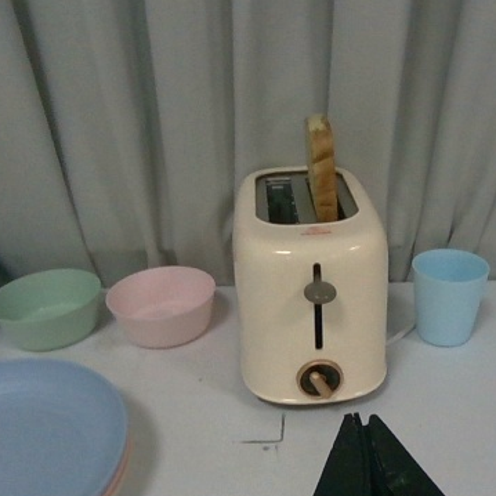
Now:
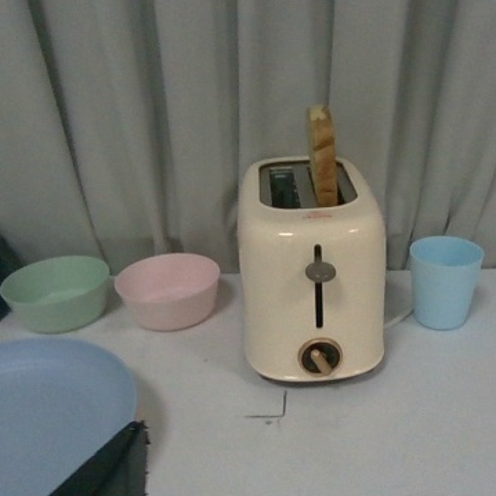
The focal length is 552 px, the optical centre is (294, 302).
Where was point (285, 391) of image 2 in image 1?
[283, 414]
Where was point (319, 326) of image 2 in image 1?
[319, 348]
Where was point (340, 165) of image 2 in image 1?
[340, 176]
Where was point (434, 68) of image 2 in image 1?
[437, 74]
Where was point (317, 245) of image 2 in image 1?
[316, 263]
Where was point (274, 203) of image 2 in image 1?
[271, 217]
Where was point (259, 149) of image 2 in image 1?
[255, 159]
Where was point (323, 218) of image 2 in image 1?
[323, 235]
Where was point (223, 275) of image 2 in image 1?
[218, 288]
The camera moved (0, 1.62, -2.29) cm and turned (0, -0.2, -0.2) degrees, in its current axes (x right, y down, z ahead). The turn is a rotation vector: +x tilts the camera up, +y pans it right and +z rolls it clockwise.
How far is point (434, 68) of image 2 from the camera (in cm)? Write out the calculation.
Match in image 1: (437, 74)
Lens distortion: small
Without the rotation = (437, 74) rotated by (0, 0.2, 0.2) degrees = (440, 74)
Shift in x = 440 - 434 = 6 px, too small to triangulate
Depth by eye ≈ 57.9 cm
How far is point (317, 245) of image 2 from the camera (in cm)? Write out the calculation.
Match in image 1: (316, 263)
Lens distortion: small
Without the rotation = (316, 263) rotated by (0, 0.2, 0.2) degrees = (318, 263)
Shift in y = 263 - 245 = 18 px
Pixels from centre = 263 - 302 = -39 px
Depth = (focal length × move down - pixels from centre × move ahead) / shift = (552 × 1.62 - (-39) × (-2.29)) / 18 = (894.24 - 89.31) / 18 = 804.93 / 18 = 44.7 cm
